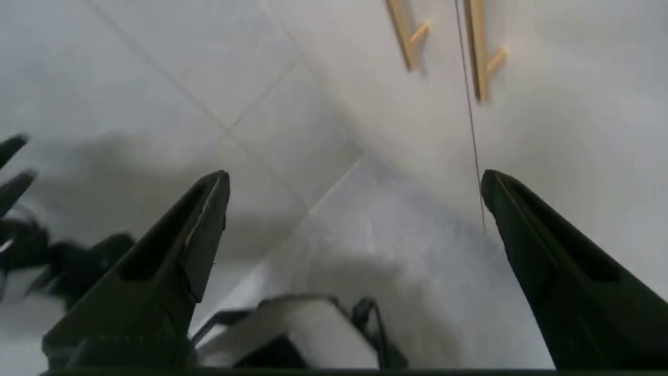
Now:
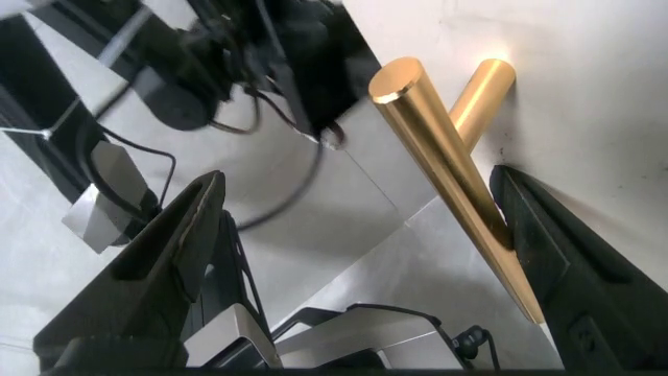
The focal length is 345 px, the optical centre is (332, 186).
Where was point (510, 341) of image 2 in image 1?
[404, 292]
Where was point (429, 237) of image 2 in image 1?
[332, 222]
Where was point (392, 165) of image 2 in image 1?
[293, 163]
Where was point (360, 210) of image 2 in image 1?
[269, 207]
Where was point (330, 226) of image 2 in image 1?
[242, 225]
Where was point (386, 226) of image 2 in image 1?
[293, 218]
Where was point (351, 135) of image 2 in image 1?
[253, 140]
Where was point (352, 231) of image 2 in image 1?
[263, 227]
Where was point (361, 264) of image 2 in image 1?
[275, 257]
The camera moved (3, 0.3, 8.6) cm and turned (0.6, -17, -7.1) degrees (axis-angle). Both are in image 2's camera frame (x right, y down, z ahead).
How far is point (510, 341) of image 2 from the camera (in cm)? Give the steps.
In image 1: (404, 292)
Lens distortion: small
Corrected for the turn = (404, 292) rotated by (-0.6, 17, 7.1) degrees = (505, 324)
Parallax in y = 324 - 341 = -17 px
Pixels from centre = 324 - 186 = 138 px
Depth = (focal length * move down - pixels from centre * move ahead) / parallax = (345 * 0.3 - 138 * 8.6) / (-17) = (103.5 - 1186.8) / (-17) = -1083.3 / (-17) = 63.7 cm
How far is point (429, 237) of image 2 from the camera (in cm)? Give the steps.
In image 1: (332, 222)
Lens distortion: small
Corrected for the turn = (332, 222) rotated by (-0.6, 17, 7.1) degrees = (432, 234)
Parallax in x = 432 - 429 = 3 px, too small to triangulate
Estimated depth ≈ 85.0 cm
